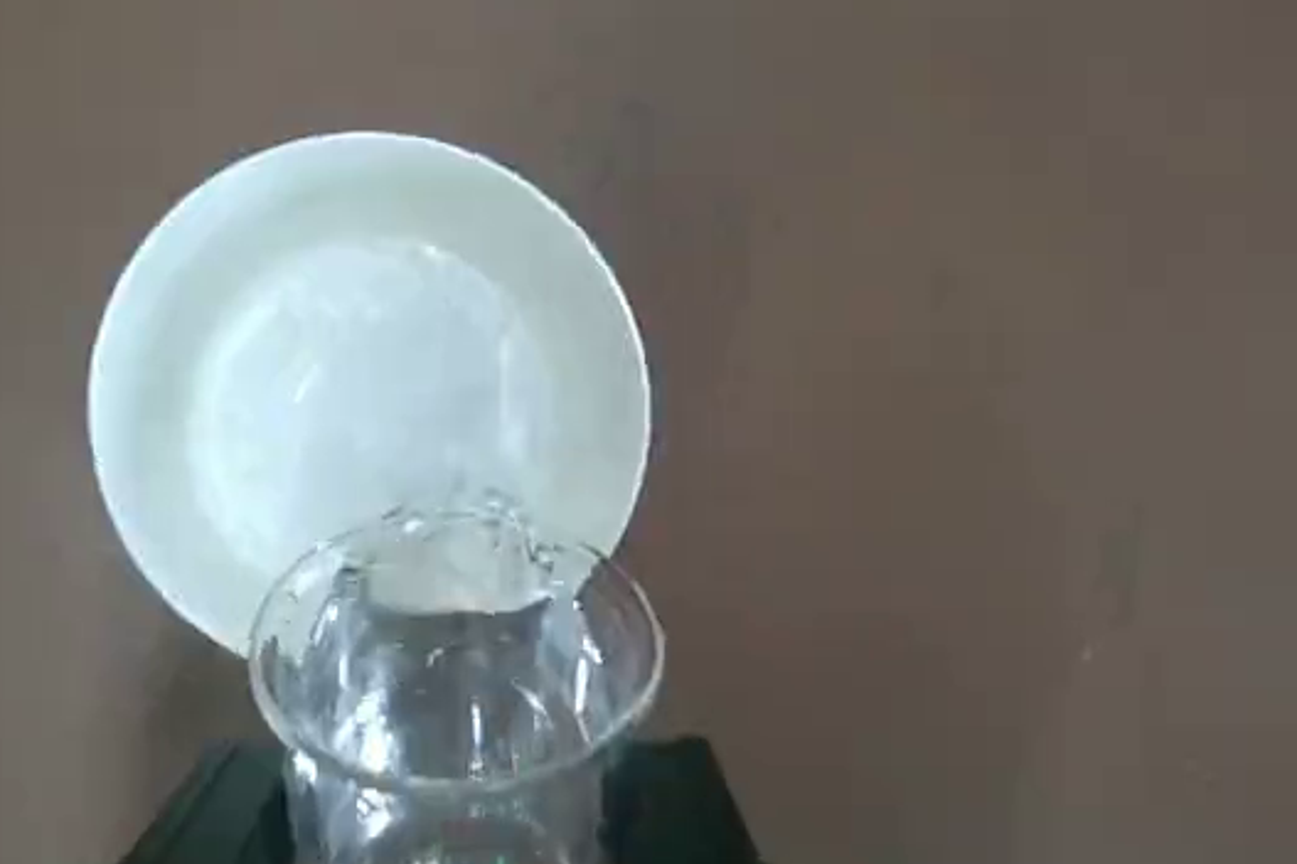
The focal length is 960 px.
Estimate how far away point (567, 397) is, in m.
0.226
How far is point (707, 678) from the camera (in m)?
0.260
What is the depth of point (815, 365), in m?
0.271
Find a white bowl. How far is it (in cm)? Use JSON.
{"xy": [363, 326], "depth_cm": 24.4}
